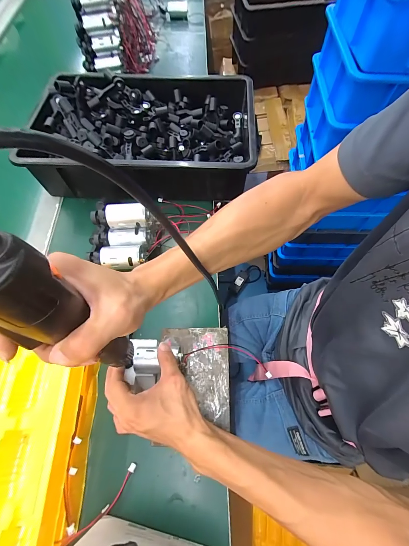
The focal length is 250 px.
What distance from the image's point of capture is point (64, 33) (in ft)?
3.896

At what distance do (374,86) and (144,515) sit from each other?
70.4 cm

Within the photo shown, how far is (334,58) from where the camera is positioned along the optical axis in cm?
49.7

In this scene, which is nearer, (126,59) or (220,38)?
(126,59)

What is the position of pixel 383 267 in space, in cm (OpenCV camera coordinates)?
(17.7, -0.5, 24.2)

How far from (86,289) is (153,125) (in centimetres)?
43.3

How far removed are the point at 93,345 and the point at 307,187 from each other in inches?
10.16

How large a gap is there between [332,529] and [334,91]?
0.654 meters

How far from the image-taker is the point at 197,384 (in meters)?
0.332

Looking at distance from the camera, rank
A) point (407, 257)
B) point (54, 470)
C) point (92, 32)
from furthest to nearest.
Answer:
point (92, 32) → point (54, 470) → point (407, 257)

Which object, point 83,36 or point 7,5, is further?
point 7,5

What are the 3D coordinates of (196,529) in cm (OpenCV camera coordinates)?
(-0.9, 29.3, 27.3)

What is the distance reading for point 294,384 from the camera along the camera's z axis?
1.427 ft

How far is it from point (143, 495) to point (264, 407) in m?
0.246

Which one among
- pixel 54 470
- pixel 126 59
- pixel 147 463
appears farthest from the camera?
pixel 126 59

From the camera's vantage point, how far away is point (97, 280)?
18.4cm

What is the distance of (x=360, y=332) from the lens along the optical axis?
28.3 centimetres

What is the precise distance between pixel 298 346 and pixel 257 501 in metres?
0.273

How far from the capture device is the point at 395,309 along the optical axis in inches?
9.14

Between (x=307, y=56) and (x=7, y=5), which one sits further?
(x=307, y=56)

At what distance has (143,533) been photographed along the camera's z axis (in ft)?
0.825

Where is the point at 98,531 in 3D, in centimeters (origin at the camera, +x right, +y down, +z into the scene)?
(-10.7, 26.3, 24.5)

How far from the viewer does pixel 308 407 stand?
0.412 metres
